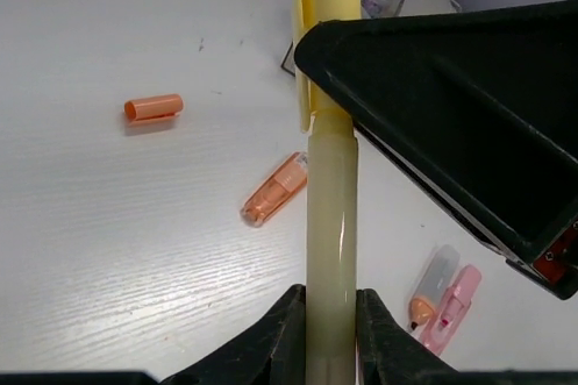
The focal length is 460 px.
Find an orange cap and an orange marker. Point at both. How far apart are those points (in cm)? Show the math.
Orange cap: at (152, 108), depth ≈ 33.7 cm
Orange marker: at (275, 189), depth ≈ 37.1 cm
Difference across the image ≈ 10.2 cm
Depth difference = 37.1 - 33.7 = 3.4 cm
Distance = √(difference across the image² + depth difference²) = √(10.2² + 3.4²) = 10.8 cm
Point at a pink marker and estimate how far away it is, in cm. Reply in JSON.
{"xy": [454, 306], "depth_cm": 41.1}
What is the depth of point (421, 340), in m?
0.385
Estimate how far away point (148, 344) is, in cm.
28.3
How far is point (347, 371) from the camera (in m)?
0.080
